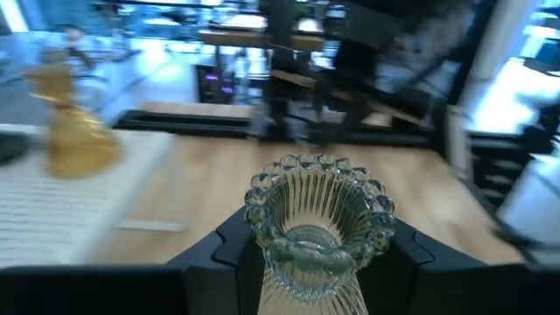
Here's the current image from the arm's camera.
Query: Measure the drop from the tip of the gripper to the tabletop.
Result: The tips are 0.259 meters up.
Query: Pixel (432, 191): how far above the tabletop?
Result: It's 0.000 meters up.
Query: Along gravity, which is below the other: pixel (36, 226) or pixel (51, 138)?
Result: It's pixel (36, 226).
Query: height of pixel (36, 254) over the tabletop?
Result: It's 0.165 meters up.
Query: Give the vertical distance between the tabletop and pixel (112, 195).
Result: Its height is 0.164 meters.
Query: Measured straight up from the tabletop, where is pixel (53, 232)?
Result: It's 0.165 meters up.
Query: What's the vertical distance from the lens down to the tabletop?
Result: It's 0.335 meters up.
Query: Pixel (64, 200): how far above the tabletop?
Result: It's 0.165 meters up.
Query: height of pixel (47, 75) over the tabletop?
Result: It's 0.254 meters up.
